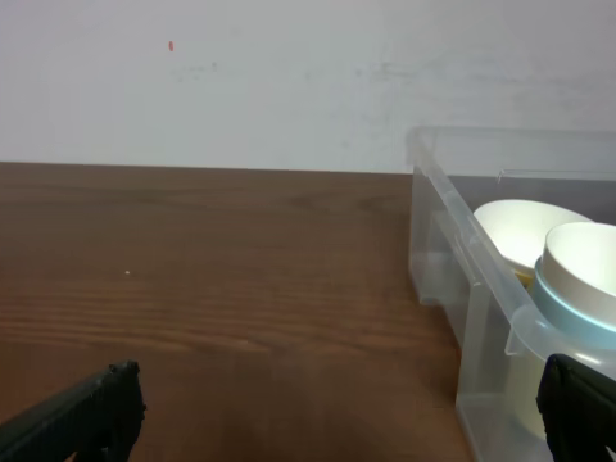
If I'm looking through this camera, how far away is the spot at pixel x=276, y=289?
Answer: The camera is 0.386 m from the spot at pixel x=276, y=289.
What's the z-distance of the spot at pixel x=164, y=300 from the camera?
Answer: Looks like 0.372 m.
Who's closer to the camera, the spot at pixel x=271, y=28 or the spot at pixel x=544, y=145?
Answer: The nearer one is the spot at pixel x=544, y=145.
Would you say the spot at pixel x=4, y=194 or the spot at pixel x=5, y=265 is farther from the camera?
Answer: The spot at pixel x=4, y=194 is more distant.
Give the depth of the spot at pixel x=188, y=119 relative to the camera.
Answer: Depth: 0.584 m.
